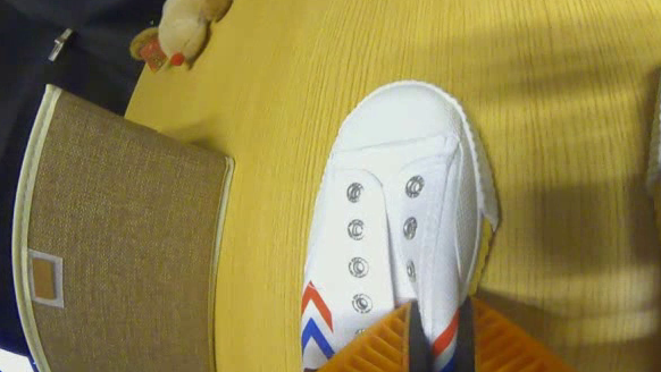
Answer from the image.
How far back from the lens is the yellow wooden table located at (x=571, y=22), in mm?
About 155 mm.
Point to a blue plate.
Can't see any blue plate.
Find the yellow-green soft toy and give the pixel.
Not visible.
